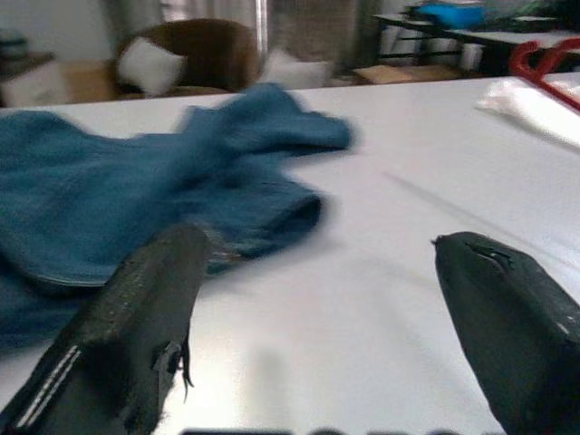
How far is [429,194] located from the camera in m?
0.311

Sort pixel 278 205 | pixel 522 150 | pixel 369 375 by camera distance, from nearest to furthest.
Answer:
pixel 369 375 < pixel 278 205 < pixel 522 150

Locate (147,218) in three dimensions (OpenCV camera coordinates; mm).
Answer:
(-93, 1, 237)

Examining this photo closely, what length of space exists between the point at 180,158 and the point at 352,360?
187 millimetres

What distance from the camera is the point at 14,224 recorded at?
19.5 cm

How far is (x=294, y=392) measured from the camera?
160mm

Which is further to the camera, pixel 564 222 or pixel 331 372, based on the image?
pixel 564 222

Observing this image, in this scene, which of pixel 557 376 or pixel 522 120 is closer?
pixel 557 376

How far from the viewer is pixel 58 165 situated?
276mm

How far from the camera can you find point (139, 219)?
233 mm

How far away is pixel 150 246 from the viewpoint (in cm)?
7.8

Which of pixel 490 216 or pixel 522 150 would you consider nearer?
pixel 490 216

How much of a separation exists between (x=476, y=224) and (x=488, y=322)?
21.9cm

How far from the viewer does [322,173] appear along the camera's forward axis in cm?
34.0

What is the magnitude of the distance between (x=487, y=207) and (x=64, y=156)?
0.335 meters

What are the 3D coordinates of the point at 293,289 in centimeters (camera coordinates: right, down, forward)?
(0.0, 4.1, 21.3)

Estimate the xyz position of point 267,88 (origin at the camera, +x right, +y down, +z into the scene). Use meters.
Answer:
(-0.029, -0.143, 0.409)

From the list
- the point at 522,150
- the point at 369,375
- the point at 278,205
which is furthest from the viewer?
the point at 522,150

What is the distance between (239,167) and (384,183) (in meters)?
0.126

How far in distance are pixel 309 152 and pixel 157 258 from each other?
31.7 cm

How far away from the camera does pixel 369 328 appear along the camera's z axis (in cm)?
18.9

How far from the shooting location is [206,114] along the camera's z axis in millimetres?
343
